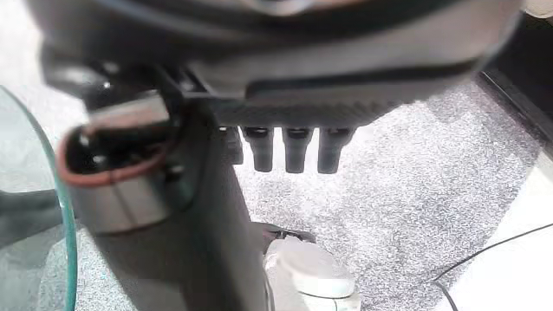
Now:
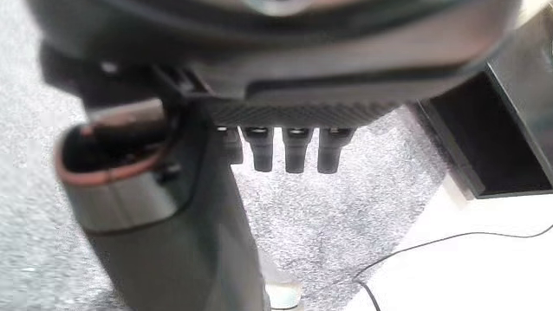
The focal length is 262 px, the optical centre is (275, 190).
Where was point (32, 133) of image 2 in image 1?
hidden
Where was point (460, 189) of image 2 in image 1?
out of view
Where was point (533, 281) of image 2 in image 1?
out of view
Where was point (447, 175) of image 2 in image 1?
[541, 154]
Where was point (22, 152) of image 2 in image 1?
hidden
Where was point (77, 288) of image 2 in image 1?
hidden
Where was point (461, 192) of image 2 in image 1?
out of view
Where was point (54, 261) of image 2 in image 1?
hidden
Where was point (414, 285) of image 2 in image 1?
[515, 281]
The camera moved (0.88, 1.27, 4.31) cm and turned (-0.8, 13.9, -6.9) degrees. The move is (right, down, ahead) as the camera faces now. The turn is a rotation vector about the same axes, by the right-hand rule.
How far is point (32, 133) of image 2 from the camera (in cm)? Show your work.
Same point in image 1: hidden, so can't triangulate
Depth: about 48.4 cm
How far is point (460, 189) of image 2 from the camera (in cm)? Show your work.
Same point in image 1: out of view, so can't triangulate
Depth: about 74.1 cm
